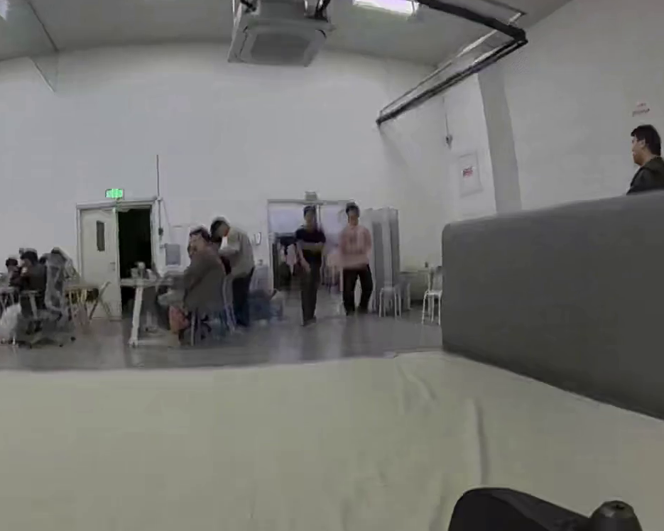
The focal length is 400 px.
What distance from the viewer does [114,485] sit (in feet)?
1.732

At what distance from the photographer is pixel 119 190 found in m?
6.422

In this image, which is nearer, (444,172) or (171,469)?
(171,469)

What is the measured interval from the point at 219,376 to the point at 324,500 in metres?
0.805

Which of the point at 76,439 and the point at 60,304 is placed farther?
the point at 60,304

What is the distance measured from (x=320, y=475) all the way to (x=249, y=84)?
7882 mm

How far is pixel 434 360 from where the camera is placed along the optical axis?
1.509 m

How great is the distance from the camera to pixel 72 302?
475.0cm

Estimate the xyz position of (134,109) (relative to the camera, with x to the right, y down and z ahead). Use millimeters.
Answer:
(-3465, -2980, 6506)

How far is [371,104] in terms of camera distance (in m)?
8.283

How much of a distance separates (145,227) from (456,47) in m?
7.422

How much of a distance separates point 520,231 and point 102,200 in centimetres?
692.8

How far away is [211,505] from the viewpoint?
518mm

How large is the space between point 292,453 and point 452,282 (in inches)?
41.99

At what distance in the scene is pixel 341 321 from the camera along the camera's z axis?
6.294 metres

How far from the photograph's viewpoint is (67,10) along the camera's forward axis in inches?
189.96

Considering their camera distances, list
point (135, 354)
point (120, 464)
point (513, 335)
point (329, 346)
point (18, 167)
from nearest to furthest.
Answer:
point (120, 464), point (513, 335), point (135, 354), point (329, 346), point (18, 167)

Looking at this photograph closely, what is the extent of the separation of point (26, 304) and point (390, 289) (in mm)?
5548

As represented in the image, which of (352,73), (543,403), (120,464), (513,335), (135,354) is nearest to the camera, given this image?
(120,464)

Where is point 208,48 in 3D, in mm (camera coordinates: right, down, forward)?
(-2163, -4325, 7013)

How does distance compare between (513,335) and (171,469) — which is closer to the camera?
(171,469)

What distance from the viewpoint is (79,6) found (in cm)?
484.9

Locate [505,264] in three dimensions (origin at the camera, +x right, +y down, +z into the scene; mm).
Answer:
(585, -10, 1303)
